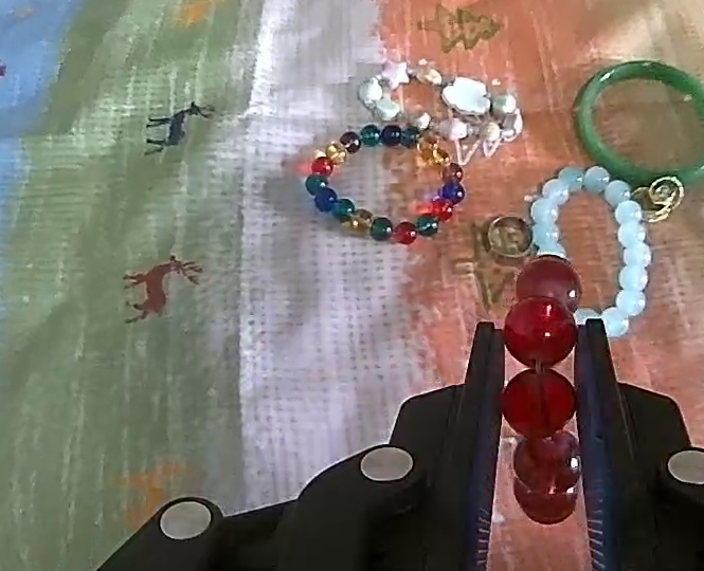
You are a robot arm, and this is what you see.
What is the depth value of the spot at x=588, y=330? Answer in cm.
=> Roughly 11.0 centimetres from the viewpoint.
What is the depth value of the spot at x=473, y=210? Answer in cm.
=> Roughly 26.5 centimetres from the viewpoint.
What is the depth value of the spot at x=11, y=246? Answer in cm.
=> Roughly 27.2 centimetres from the viewpoint.
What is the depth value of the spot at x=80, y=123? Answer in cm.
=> Roughly 29.9 centimetres from the viewpoint.
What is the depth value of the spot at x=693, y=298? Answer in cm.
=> Roughly 23.8 centimetres from the viewpoint.
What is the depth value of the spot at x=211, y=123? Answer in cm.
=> Roughly 29.2 centimetres from the viewpoint.
